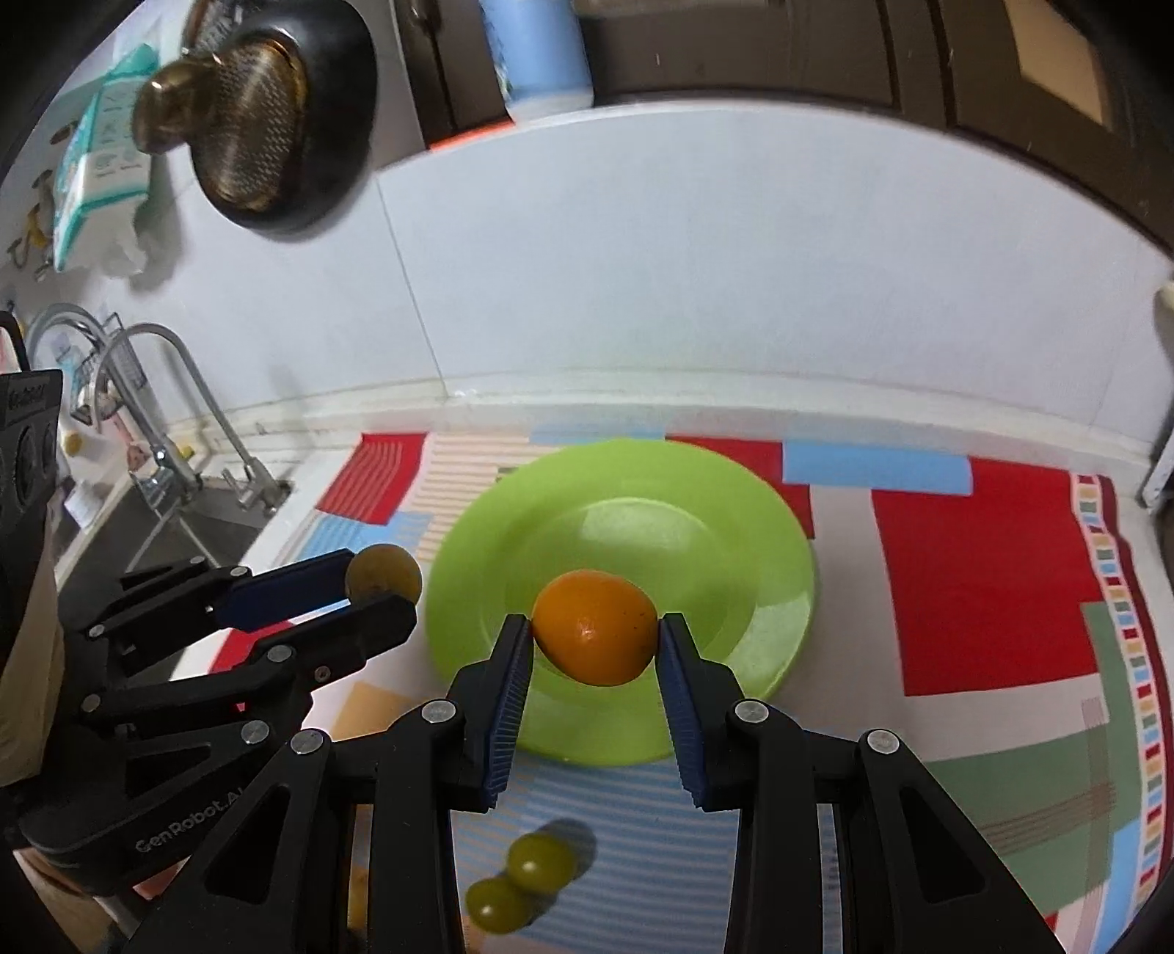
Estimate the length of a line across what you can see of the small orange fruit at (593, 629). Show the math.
Physical size: about 3.0 cm
Endpoints: (579, 681), (610, 574)
Size in pixels = sqrt((610 - 579)^2 + (681 - 574)^2) = 111 px
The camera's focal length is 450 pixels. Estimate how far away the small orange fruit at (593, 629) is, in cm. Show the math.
Distance = focal length * physical size / size in pixels = 450 * 3.0 / 111 = 12.2 cm
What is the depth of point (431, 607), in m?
0.243
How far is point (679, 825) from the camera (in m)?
0.159
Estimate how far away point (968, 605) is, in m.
0.197
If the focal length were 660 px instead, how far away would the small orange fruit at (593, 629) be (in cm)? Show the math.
Distance = focal length * physical size / size in pixels = 660 * 3.0 / 111 = 17.8 cm
